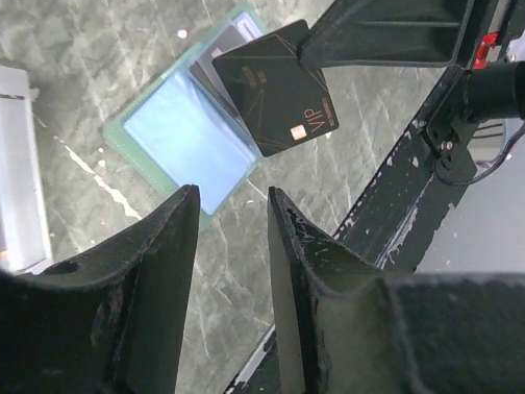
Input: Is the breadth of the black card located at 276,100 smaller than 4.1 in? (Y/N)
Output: Y
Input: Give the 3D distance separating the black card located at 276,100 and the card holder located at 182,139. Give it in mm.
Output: 91 mm
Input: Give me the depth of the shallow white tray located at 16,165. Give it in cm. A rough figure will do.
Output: 21 cm
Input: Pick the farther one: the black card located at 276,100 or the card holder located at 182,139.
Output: the card holder
